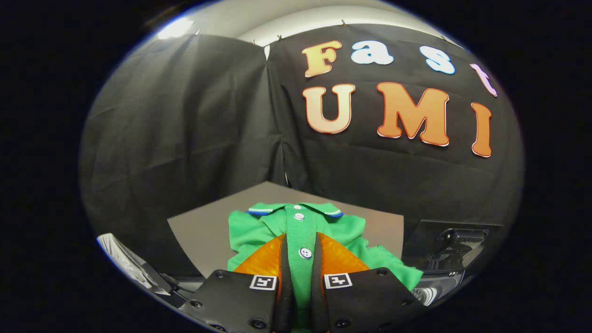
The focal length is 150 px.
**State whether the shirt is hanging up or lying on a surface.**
lying on a surface

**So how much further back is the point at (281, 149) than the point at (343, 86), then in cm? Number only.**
43.7

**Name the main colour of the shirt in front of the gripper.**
green

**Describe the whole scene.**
A gripper with orange and black fingers reaches towards a green collared shirt lying on a grey surface. Behind it hangs a dark cloth backdrop, with colourful letters spelling "FAST UMI" at the upper right.

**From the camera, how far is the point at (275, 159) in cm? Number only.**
114.7

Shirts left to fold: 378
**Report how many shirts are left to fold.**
378 shirts

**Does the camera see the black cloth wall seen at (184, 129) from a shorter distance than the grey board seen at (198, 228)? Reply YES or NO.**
NO

